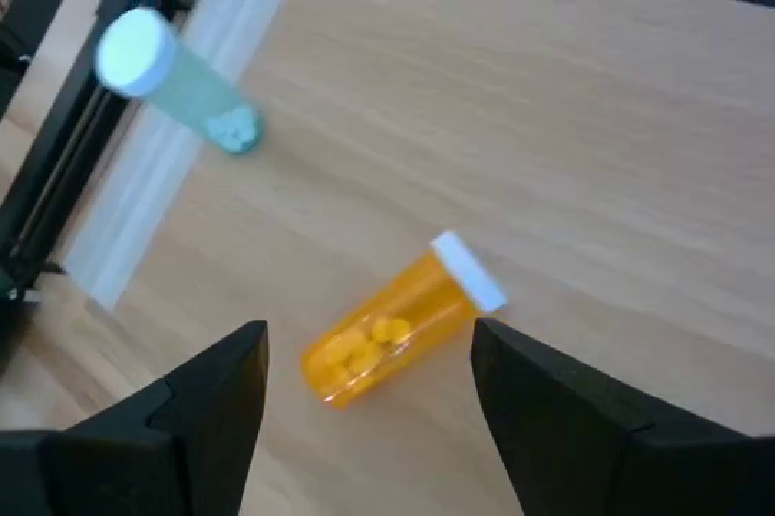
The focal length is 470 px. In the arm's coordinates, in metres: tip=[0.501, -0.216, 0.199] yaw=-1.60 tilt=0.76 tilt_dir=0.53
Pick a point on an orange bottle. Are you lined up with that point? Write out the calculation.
Orange bottle: at (442, 293)
Going straight down, the gripper lands at: (421, 351)
Offset right in the picture ~ 0.009 m
Offset up in the picture ~ 0.016 m
Picture right, in the arm's axes = (cos(yaw), sin(yaw)) = (cos(-1.60), sin(-1.60)) = (-0.029, -1.000)
Picture up, in the arm's axes = (-sin(yaw), cos(yaw)) = (1.000, -0.029)
Move = offset right * picture right + offset up * picture up = 0.009 * (-0.029, -1.000) + 0.016 * (1.000, -0.029) = (0.016, -0.009) m
New position = tip + move = (0.501, -0.216) + (0.016, -0.009) = (0.517, -0.225) m
Distance to move = sqrt(0.016**2 + (-0.009)**2) = 0.018 m
Lined up (within 0.02 m)? 0.018 < 0.02, so yes
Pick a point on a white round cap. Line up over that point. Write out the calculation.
White round cap: at (137, 50)
Going straight down, the gripper lands at: (421, 351)
Offset right in the picture ~ -0.066 m
Offset up in the picture ~ 0.087 m
Picture right, in the arm's axes = (cos(yaw), sin(yaw)) = (cos(-1.60), sin(-1.60)) = (-0.029, -1.000)
Picture up, in the arm's axes = (-sin(yaw), cos(yaw)) = (1.000, -0.029)
Move = offset right * picture right + offset up * picture up = -0.066 * (-0.029, -1.000) + 0.087 * (1.000, -0.029) = (0.089, 0.063) m
New position = tip + move = (0.501, -0.216) + (0.089, 0.063) = (0.590, -0.153) m
Distance to move = sqrt(0.089**2 + 0.063**2) = 0.109 m
Lined up already (within 0.02 m)? 0.109 >= 0.02, so no
